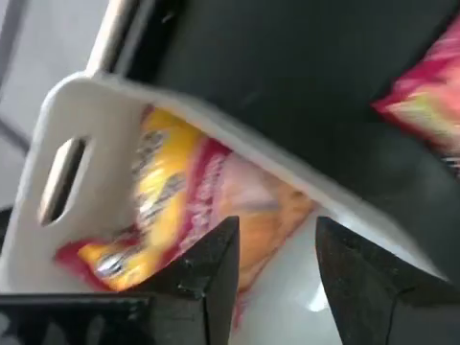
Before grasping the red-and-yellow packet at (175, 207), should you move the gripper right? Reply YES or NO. NO.
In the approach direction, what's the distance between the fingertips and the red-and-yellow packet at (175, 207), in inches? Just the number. 1.8
